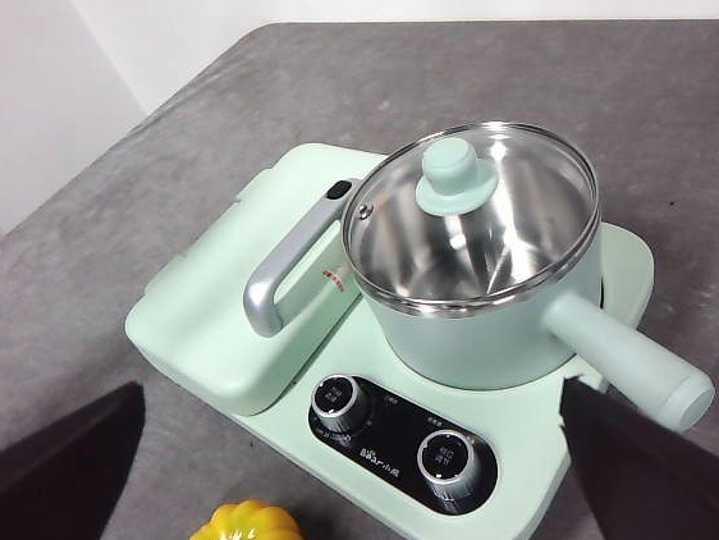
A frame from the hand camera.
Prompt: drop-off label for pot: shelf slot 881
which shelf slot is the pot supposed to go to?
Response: The pot goes to shelf slot 881.

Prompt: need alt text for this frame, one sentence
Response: A mint green countertop cooking appliance with a lidded pot sits on a grey surface, with a shiny yellow ribbed object at the bottom edge.

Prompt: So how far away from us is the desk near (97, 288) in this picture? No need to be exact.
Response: Depth: 67 centimetres.

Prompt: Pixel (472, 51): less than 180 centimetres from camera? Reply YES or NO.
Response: YES.

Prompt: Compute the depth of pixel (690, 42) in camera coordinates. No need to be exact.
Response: 61 centimetres or so.

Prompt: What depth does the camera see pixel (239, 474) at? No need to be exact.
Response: Depth: 45 centimetres.

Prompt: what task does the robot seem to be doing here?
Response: Unclear, maybe handling small kitchen items

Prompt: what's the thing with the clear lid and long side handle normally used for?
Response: It's a saucepan, used for heating or cooking food and liquids.

